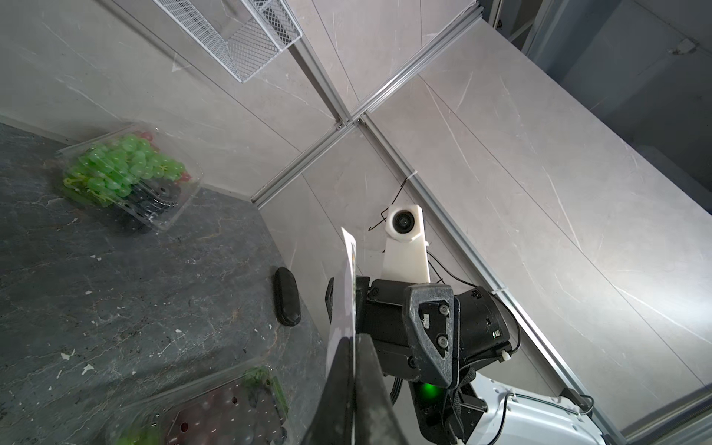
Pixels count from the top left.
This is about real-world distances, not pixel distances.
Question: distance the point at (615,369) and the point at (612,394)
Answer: 5.2 cm.

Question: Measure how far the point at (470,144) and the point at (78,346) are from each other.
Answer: 88.0 cm.

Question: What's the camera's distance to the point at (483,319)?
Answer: 25.2 cm.

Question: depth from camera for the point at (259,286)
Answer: 61.4 cm.

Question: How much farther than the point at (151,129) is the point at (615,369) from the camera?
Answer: 7.9 cm.

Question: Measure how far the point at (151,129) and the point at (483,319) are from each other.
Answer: 64.0 cm.

